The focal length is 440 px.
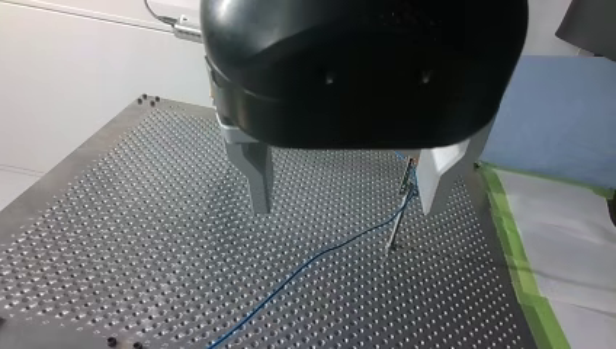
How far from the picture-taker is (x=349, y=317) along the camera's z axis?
1.938 ft

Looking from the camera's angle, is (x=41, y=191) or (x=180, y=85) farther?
(x=180, y=85)

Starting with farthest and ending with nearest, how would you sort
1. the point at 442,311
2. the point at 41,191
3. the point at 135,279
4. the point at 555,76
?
the point at 555,76
the point at 41,191
the point at 442,311
the point at 135,279

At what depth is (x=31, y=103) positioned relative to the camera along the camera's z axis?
164.0cm

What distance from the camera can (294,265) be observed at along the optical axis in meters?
0.657

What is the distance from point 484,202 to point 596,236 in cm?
23.7

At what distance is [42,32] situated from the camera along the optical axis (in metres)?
1.486

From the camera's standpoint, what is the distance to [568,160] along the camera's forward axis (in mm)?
1173

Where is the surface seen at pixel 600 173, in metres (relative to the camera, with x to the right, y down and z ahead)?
(0.742, -0.038, 1.142)

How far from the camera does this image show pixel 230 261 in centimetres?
64.3

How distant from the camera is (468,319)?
0.624 metres

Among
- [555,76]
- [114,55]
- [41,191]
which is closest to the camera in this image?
[41,191]

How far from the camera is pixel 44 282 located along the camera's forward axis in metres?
0.558

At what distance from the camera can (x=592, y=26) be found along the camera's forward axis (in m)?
1.383

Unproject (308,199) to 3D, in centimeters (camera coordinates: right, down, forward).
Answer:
(-0.8, 2.1, 80.7)

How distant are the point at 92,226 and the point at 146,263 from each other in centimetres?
11.7

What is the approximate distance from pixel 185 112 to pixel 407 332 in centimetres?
70.8

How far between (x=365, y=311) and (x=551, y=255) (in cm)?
41.0

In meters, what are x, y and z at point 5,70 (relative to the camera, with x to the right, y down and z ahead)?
(-1.101, -0.421, 1.576)

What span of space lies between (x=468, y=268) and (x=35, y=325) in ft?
1.995

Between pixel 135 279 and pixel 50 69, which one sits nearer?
pixel 135 279

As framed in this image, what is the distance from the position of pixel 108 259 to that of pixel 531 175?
36.42 inches

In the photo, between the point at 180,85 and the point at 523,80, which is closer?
the point at 523,80
